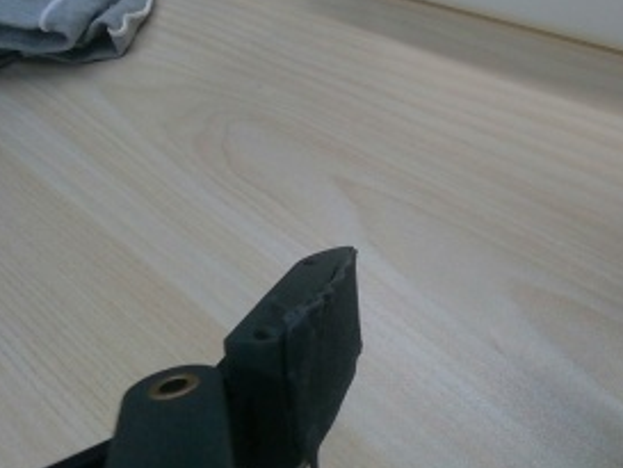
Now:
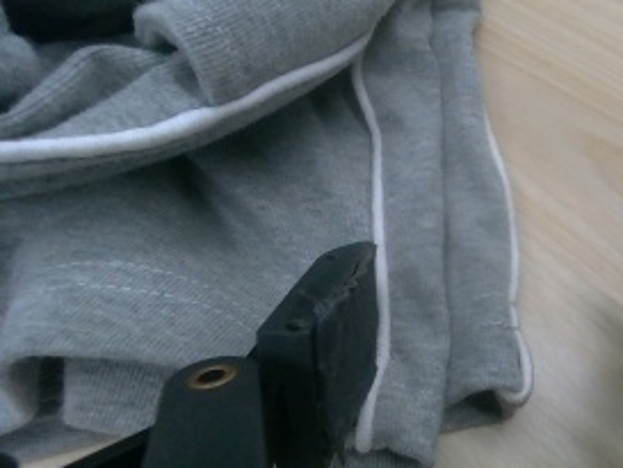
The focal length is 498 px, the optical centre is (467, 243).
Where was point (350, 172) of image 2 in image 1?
hidden
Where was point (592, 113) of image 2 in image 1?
[519, 259]
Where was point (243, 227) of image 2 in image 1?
hidden
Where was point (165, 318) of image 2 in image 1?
out of view
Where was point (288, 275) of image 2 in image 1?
hidden
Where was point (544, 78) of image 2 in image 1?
[479, 232]
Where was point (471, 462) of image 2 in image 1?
out of view
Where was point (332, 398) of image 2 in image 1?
on the gripper
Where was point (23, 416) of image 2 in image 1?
out of view
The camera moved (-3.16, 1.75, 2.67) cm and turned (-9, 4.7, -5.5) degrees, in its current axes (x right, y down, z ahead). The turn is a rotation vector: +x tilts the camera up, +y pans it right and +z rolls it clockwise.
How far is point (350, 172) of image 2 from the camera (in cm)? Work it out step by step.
Match in image 1: hidden, so can't triangulate
Estimated depth ≈ 11.3 cm
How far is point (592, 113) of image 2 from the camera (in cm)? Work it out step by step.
Match in image 1: (519, 259)
Lens distortion: small
Without the rotation = (519, 259) rotated by (9, -4.7, 5.5) degrees = (480, 184)
Parallax in x = 480 - 592 = -112 px
Pixels from centre = 480 - 467 = 13 px
Depth = (focal length × move right - pixels from centre × move ahead) / parallax = (498 × (-3.16) - 13 × 2.67) / (-112) = (-1573.68 - 34.71) / (-112) = -1608.39 / (-112) = 14.4 cm
